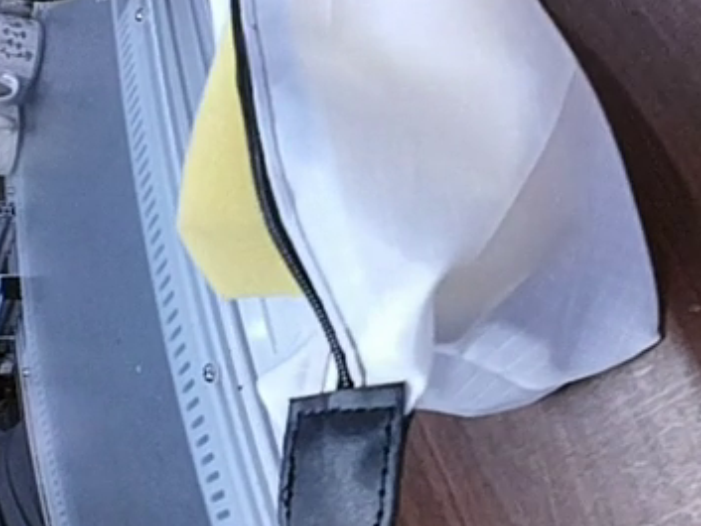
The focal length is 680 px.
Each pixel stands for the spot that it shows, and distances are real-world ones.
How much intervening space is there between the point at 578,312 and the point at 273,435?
0.644 feet

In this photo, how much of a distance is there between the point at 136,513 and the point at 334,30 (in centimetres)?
41.6

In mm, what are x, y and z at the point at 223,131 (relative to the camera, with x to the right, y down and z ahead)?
(-28, -29, 146)

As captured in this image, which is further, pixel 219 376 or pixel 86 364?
pixel 86 364

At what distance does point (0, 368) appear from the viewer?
2.888ft

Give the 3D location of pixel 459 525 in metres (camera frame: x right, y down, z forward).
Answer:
(0.038, 0.093, 0.225)

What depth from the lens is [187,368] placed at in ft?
1.25

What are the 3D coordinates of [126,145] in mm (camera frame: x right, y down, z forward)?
(-165, -85, 473)

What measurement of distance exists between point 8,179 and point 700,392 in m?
0.87

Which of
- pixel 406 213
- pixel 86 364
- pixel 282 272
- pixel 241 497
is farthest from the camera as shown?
pixel 86 364

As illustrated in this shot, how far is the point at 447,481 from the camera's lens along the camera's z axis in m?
0.23

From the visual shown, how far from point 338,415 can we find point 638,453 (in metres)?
0.10

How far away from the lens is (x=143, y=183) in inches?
17.30

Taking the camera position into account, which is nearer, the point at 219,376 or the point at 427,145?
the point at 427,145

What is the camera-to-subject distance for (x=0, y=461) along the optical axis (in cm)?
89.1

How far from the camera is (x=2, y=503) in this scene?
863 mm

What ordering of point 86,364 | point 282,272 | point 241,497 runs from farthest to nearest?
point 86,364, point 241,497, point 282,272

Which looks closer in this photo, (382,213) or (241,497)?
(382,213)

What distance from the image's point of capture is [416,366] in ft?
0.39

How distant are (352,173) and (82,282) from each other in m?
0.48

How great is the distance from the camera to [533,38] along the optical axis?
0.459 feet

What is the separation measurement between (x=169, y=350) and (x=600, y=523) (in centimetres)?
28.5

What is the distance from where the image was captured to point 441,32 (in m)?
0.14
